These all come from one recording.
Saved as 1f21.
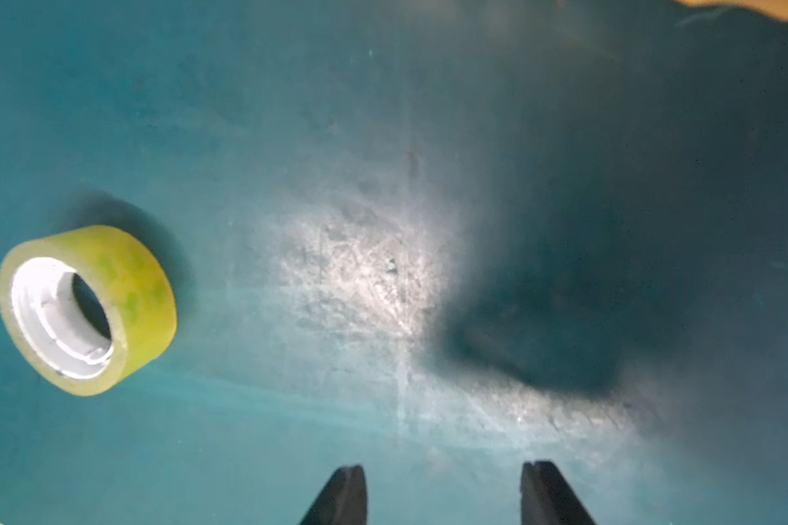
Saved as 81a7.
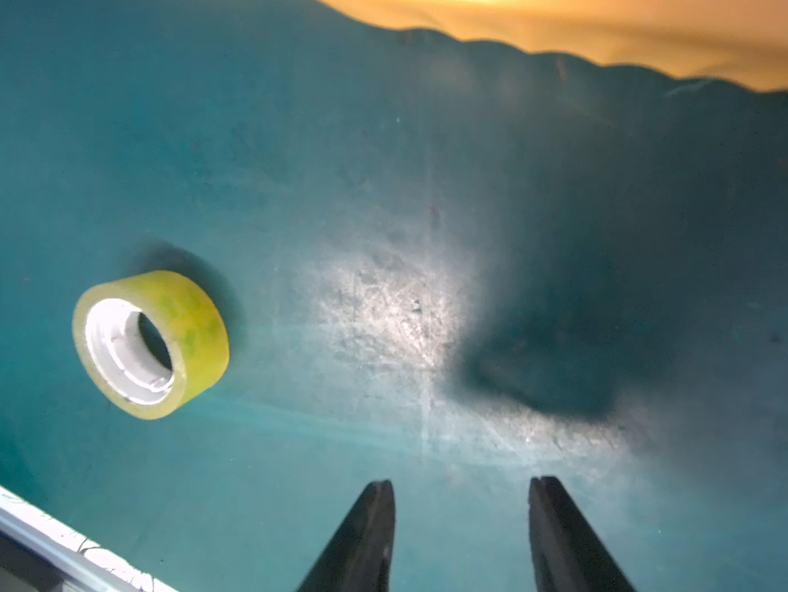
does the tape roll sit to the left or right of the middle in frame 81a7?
left
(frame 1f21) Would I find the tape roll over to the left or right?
left
